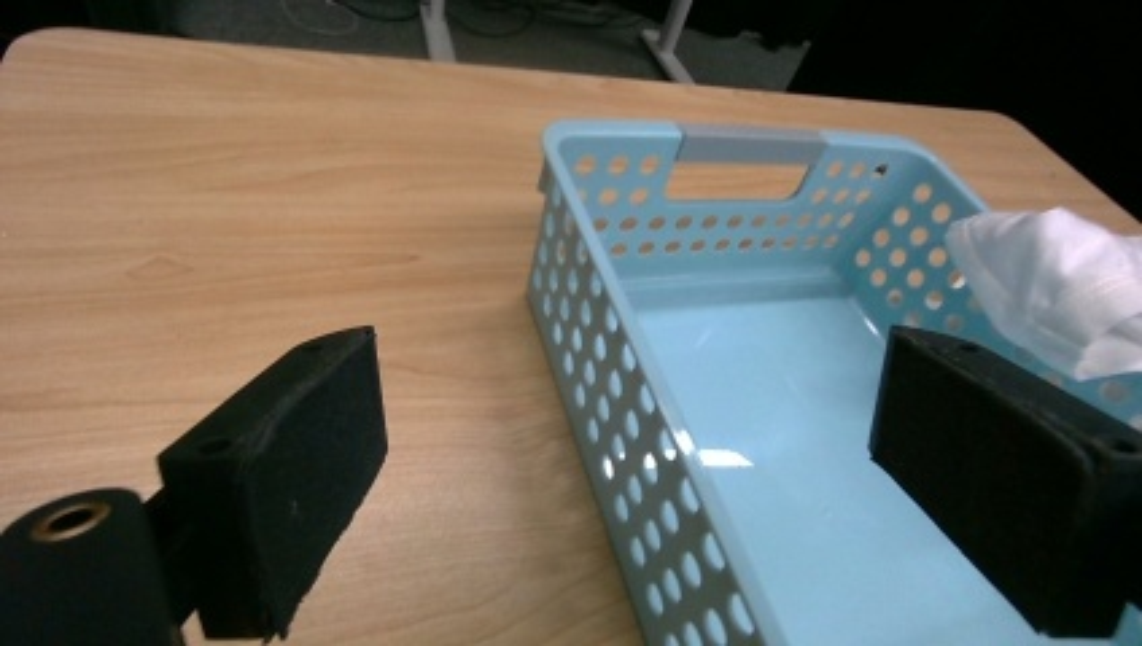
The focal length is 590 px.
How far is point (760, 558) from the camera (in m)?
0.22
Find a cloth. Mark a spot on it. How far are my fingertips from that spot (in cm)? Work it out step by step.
Where the fingertips would meet: pixel (621, 362), depth ≈ 11.4 cm
Cloth: pixel (1051, 273), depth ≈ 21.7 cm
Ahead = object depth - fingertip depth = 21.7 - 11.4 = 10.3 cm
Right of the fingertips ≈ 17.1 cm
Down from the fingertips ≈ -2.6 cm
Distance = sqrt(ahead^2 + right^2 + down^2) = sqrt(10.3^2 + 17.1^2 + (-2.6)^2) = 20.1 cm
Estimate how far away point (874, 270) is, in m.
0.32
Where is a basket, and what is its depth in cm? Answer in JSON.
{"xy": [720, 302], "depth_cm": 30.7}
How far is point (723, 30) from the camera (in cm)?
218.4
